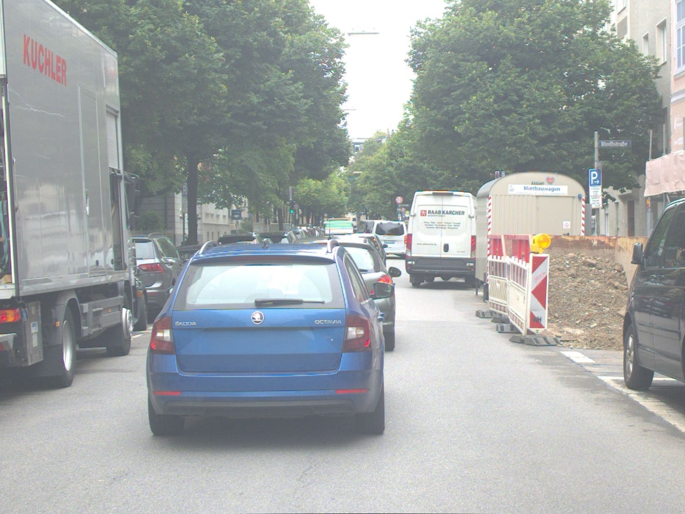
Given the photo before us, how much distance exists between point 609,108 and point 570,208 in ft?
46.6

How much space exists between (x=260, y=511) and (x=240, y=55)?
23.5m

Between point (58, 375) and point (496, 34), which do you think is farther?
point (496, 34)

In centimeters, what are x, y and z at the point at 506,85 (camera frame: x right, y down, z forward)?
(499, -518, 4471)

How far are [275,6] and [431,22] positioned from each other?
1782 centimetres

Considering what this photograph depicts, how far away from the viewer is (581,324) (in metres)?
21.5

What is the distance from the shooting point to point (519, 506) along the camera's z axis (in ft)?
27.0

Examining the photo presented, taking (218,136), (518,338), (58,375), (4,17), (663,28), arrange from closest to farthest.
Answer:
(4,17) → (58,375) → (518,338) → (218,136) → (663,28)

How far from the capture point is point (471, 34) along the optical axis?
45877 mm

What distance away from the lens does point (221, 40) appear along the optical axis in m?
29.6

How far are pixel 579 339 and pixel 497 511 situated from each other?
13104 millimetres

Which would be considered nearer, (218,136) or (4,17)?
(4,17)

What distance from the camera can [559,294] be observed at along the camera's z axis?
66.4 ft

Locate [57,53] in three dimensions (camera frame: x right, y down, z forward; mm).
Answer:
(-2753, -1951, 14195)

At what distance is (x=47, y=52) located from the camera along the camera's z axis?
13483mm

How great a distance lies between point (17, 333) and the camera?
12556mm

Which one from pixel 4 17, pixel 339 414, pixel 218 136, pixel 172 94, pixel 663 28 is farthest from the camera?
pixel 663 28

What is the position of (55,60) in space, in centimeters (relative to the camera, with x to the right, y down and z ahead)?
(-242, -165, 1240)

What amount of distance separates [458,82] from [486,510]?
3859 centimetres

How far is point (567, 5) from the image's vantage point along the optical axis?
150 ft

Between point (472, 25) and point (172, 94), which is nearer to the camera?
point (172, 94)

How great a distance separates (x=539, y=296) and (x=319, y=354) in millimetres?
11057

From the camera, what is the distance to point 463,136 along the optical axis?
4660 cm
